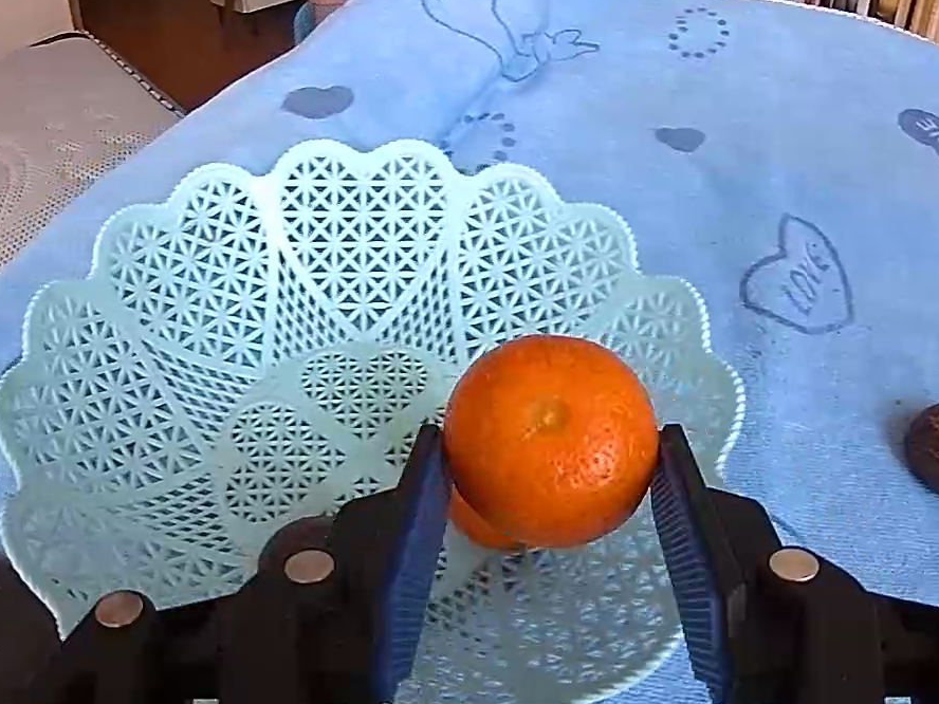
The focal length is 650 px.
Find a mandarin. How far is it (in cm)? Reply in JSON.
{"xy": [550, 430], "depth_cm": 10.3}
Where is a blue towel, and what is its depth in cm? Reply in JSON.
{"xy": [897, 225], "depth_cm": 32.5}
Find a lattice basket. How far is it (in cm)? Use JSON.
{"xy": [256, 345], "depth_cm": 22.4}
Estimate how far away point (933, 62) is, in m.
0.481
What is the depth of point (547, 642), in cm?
14.7
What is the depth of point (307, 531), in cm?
15.2
